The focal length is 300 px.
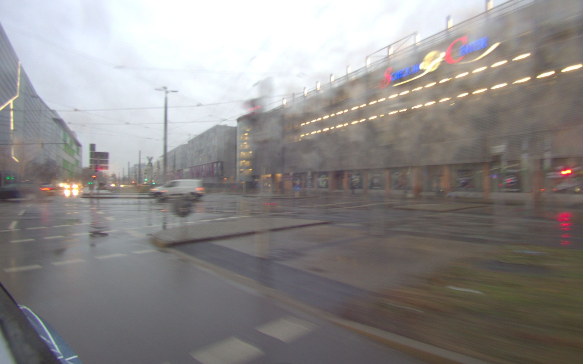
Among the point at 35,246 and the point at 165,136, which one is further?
the point at 165,136

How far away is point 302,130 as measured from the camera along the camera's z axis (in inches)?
2976

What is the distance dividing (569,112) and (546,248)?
35.2 m

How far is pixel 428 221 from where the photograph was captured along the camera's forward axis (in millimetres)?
12364

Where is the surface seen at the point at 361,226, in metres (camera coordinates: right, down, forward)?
(2.56, 1.52, 10.43)

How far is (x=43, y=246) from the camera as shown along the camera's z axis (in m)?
7.41

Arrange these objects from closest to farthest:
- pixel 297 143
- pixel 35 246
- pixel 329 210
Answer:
pixel 35 246 → pixel 329 210 → pixel 297 143

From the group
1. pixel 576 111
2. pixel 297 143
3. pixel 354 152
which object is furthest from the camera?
pixel 297 143

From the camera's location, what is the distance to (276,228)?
9.17 meters

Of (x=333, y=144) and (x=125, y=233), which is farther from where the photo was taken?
(x=333, y=144)

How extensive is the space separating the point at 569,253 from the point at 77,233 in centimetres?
1282

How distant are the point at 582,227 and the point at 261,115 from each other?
12273mm

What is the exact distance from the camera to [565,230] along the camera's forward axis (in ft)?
32.1

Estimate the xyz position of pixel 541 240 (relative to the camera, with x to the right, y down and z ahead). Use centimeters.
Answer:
(677, 154, 805)

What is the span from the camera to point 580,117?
101 ft

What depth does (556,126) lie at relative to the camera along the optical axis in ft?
106

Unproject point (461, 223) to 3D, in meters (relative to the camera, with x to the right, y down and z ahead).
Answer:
(6.70, 1.58, 11.63)

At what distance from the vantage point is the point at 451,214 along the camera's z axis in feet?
50.8

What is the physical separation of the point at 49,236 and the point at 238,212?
8.32 m

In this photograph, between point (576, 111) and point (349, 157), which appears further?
point (349, 157)

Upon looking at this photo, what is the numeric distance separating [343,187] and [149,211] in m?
53.1

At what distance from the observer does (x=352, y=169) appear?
198 feet

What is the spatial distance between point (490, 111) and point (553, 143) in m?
7.98
